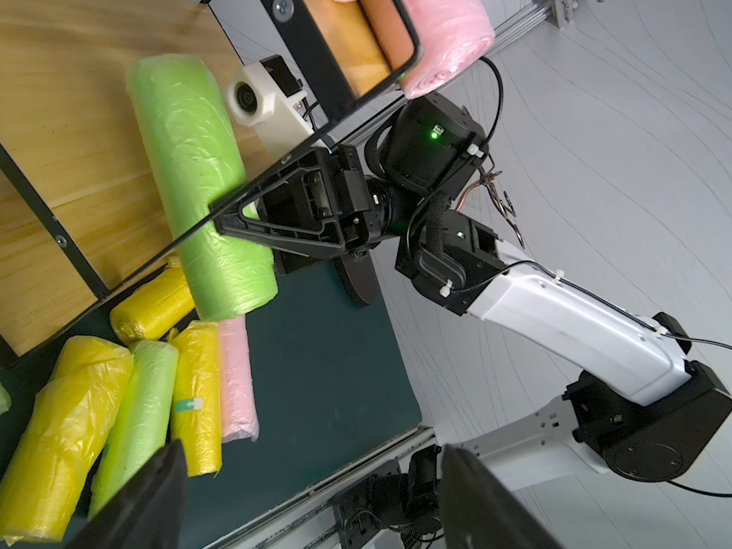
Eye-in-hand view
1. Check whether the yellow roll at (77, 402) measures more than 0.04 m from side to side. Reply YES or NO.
YES.
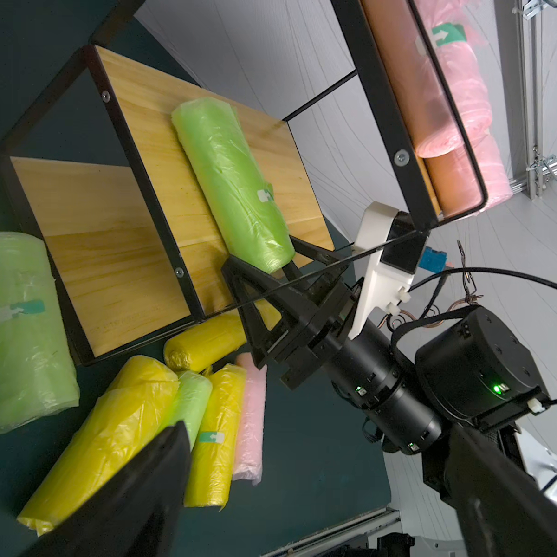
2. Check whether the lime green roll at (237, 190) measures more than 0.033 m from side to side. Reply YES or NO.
YES.
